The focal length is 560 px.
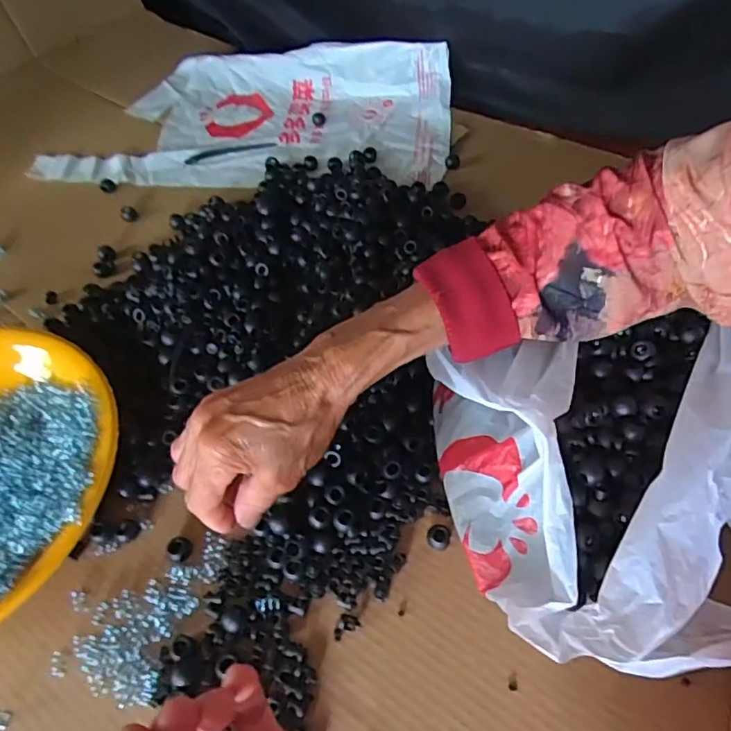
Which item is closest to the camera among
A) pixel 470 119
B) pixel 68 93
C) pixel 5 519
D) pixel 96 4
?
pixel 5 519

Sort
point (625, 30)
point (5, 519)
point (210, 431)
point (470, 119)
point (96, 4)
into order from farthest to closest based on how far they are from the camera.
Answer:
point (96, 4) → point (470, 119) → point (625, 30) → point (5, 519) → point (210, 431)

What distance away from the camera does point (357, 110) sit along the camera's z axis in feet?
2.19

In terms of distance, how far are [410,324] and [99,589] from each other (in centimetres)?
26.3

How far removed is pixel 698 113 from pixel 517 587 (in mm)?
490

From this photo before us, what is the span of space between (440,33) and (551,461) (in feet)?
1.85

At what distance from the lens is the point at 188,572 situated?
1.169 ft

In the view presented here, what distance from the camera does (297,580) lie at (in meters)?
0.35

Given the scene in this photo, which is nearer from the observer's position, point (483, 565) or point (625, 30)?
point (483, 565)

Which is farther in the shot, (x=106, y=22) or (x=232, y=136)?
(x=106, y=22)

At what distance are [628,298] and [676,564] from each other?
14.3 cm

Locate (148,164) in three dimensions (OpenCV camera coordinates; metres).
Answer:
(-0.241, -0.223, 0.618)

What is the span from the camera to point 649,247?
0.30 meters

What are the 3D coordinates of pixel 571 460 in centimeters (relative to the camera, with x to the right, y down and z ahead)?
(11.8, 5.4, 32.0)

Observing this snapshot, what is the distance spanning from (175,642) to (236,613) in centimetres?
3.9

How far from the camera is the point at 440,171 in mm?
599

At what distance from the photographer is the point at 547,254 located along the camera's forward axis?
0.30m

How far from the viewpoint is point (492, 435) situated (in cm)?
33.3

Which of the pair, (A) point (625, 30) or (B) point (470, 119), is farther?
(B) point (470, 119)

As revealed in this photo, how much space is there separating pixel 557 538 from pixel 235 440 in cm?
16.7

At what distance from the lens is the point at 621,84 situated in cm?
55.7

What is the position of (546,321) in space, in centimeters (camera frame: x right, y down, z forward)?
(10.2, -2.5, 31.4)

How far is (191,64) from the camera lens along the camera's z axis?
2.417 ft
